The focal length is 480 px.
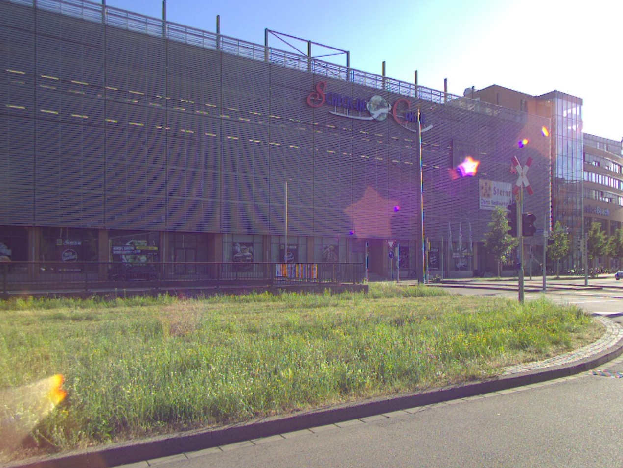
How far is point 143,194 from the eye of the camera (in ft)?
143

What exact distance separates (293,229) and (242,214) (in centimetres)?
592

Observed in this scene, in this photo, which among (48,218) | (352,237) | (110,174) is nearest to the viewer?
(48,218)

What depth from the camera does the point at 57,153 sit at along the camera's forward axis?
40002 millimetres

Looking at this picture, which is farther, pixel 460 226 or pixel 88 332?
pixel 460 226

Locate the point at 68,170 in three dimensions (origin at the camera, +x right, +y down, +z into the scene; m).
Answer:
(-20.46, -5.14, 40.35)

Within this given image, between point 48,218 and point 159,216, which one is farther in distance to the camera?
point 159,216

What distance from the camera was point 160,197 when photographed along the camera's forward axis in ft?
145

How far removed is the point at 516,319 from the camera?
990 centimetres

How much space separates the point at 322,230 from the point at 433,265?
18.2 metres

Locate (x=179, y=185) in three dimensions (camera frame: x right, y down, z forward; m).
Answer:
(-12.60, -4.38, 45.87)

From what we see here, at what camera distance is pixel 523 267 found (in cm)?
7231

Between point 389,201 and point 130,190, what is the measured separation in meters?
30.6

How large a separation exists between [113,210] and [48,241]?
5.77 m

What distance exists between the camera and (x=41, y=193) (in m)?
39.3

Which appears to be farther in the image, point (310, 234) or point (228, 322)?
point (310, 234)

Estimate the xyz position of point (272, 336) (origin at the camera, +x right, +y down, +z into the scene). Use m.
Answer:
(-0.75, 1.89, 9.14)

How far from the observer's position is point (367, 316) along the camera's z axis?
11135 mm

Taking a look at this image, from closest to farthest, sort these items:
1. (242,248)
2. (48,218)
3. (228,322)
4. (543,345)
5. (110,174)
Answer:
(543,345) < (228,322) < (48,218) < (110,174) < (242,248)

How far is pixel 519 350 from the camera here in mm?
7785

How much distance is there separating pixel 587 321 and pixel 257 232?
40563mm

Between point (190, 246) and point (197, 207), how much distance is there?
14.6 feet

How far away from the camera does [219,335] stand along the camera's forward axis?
854 centimetres
